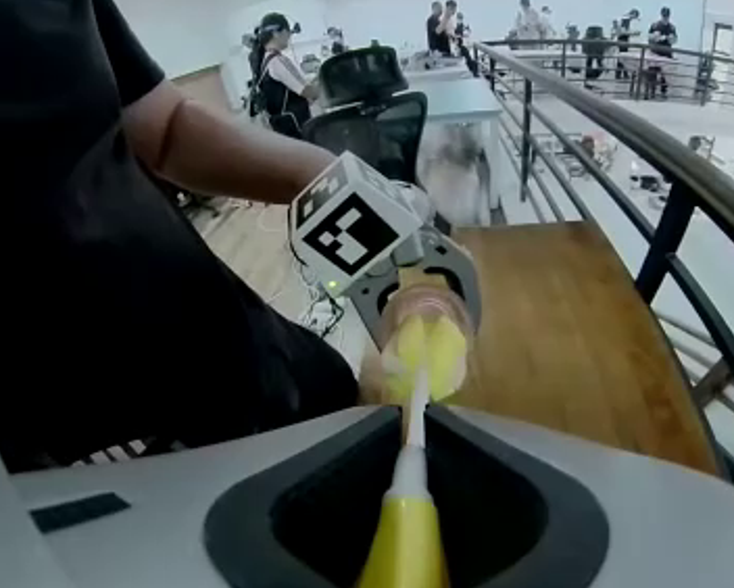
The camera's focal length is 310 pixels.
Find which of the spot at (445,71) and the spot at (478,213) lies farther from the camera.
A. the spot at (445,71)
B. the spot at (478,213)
A
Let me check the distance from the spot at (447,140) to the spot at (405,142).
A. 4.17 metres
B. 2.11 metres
B
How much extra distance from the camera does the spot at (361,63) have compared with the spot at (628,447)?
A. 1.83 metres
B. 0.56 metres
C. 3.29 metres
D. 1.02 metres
B
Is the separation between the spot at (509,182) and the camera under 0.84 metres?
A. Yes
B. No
B
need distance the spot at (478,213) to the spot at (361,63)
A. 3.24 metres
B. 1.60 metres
B
